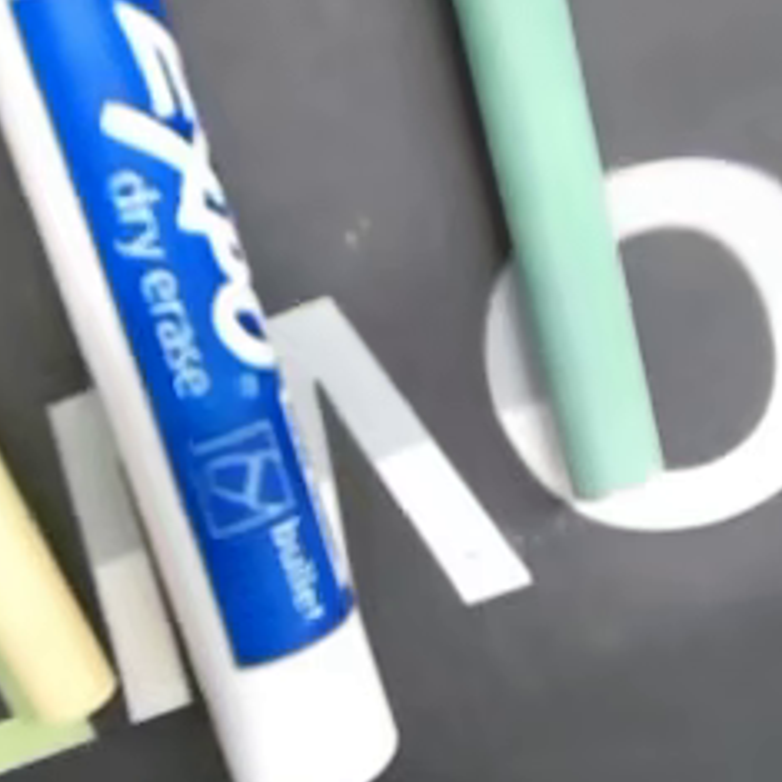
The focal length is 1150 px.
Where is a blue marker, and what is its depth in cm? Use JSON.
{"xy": [158, 297], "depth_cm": 10.2}
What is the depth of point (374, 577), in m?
0.130
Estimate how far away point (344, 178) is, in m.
0.115
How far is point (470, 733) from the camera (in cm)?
13.7
